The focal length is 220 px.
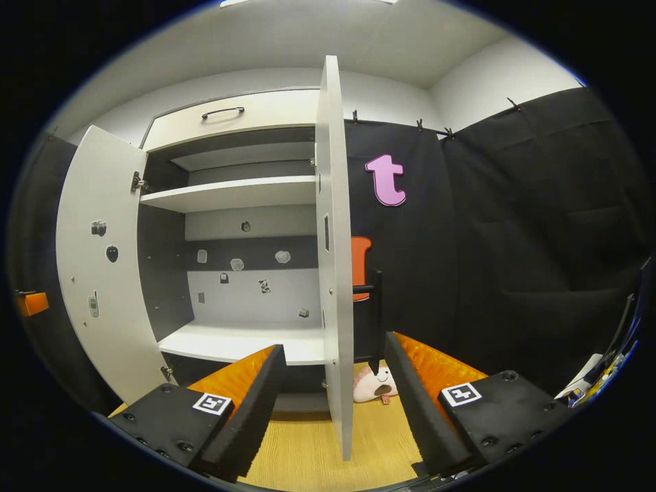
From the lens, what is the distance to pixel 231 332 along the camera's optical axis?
534mm

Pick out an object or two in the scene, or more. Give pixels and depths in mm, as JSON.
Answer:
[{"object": "pink slipper", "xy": [374, 386], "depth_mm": 532}]

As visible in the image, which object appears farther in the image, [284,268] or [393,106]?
[393,106]

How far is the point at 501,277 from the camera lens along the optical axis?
0.675m

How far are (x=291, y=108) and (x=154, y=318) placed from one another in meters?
0.641

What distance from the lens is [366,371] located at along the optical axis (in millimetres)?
584

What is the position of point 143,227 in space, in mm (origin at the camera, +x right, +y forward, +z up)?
(-453, 396, 56)

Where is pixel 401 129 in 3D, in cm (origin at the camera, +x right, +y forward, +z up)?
(35.6, 89.0, 65.0)

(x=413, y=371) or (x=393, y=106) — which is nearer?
(x=413, y=371)

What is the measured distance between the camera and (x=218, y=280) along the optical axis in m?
0.631

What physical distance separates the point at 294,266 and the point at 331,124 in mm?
550

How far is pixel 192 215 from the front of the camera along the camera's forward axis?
0.614m

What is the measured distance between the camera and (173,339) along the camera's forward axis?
42.2 centimetres

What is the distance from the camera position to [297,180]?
1.280 ft

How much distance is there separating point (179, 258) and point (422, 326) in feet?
3.313

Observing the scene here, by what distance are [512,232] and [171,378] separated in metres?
1.229

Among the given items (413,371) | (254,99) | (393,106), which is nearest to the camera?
(413,371)

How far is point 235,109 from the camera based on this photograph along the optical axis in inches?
13.93
